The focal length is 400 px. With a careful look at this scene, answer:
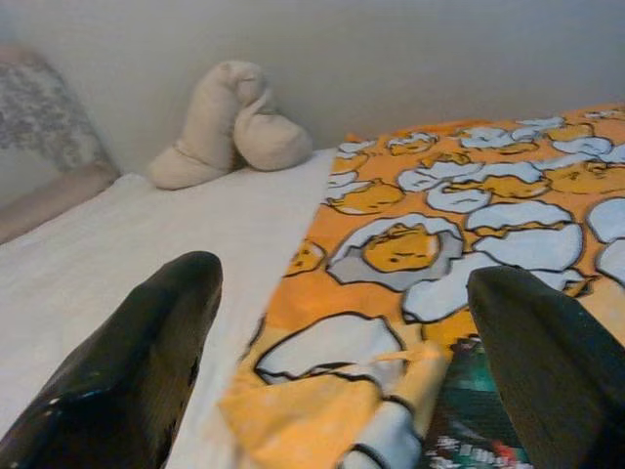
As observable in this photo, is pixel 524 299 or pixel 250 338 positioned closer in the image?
pixel 524 299

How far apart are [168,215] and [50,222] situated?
0.42 metres

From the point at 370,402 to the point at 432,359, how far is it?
0.186ft

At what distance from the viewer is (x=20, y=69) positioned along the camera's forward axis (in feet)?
3.70

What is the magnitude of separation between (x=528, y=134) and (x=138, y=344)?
99.8 centimetres

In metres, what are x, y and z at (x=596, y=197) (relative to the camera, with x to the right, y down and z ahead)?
(0.396, -0.051, 0.558)

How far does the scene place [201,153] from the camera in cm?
108.1

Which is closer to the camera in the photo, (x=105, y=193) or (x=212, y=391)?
(x=212, y=391)

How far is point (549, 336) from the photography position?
2.70 inches

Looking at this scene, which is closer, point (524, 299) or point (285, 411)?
point (524, 299)

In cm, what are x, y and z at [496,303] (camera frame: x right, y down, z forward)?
(4.0, 1.5, 8.8)

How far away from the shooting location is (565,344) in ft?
0.21

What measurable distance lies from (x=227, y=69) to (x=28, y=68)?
0.63 metres

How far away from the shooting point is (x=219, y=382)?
0.39m

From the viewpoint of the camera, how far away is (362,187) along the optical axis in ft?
2.60

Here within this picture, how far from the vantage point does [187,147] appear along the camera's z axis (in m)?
1.08

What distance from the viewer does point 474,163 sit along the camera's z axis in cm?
78.7

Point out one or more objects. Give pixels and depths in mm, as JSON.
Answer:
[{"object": "distant cream pillow", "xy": [229, 121], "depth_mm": 1061}]
